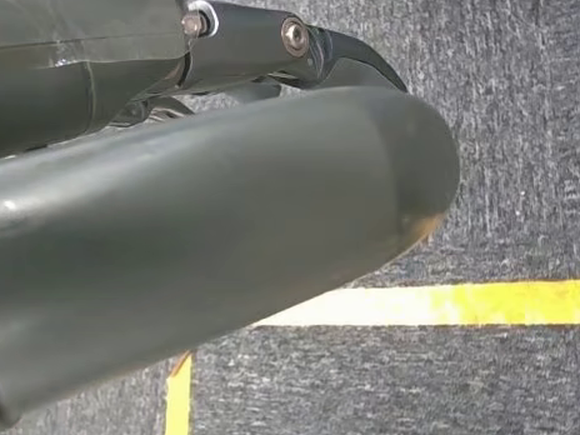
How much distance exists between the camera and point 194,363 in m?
0.662

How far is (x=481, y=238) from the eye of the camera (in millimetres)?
515

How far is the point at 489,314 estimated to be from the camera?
1.628 ft

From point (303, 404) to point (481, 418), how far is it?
0.606ft

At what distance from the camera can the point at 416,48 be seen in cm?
59.6

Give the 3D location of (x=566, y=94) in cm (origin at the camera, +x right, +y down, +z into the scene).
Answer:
(24.9, -11.1, 50.5)

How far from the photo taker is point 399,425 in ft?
1.693

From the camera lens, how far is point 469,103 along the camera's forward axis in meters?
0.551

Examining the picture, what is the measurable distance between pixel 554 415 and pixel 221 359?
357mm

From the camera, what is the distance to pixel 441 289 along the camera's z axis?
524mm

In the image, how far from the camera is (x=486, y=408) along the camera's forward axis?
47.9 cm

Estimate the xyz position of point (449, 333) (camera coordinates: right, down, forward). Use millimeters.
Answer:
(149, 109, 511)

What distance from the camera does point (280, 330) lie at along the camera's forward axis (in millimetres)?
609

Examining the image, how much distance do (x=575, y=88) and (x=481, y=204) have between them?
0.424 ft

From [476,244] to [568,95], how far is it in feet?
0.509

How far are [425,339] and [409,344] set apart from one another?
1.7cm

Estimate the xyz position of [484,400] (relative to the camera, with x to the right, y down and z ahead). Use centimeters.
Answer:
(17.2, 16.3, 48.1)

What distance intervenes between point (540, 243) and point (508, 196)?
0.170 feet
